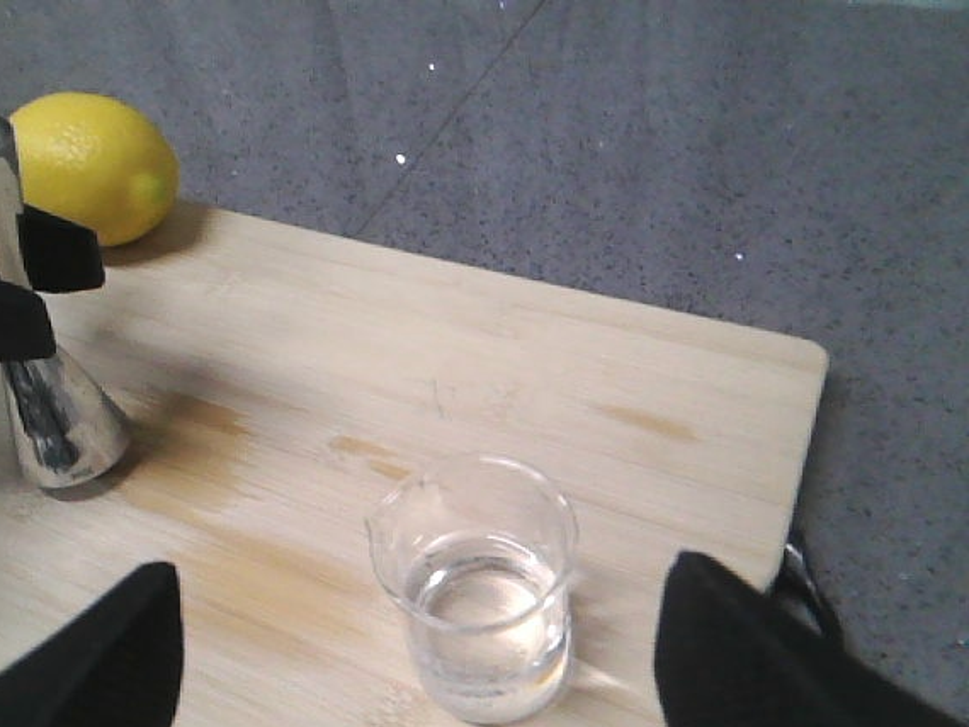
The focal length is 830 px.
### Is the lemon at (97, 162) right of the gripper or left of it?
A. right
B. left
B

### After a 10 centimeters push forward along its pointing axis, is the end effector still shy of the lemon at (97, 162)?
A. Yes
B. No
A

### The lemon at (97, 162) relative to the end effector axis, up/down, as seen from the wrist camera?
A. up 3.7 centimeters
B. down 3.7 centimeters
A

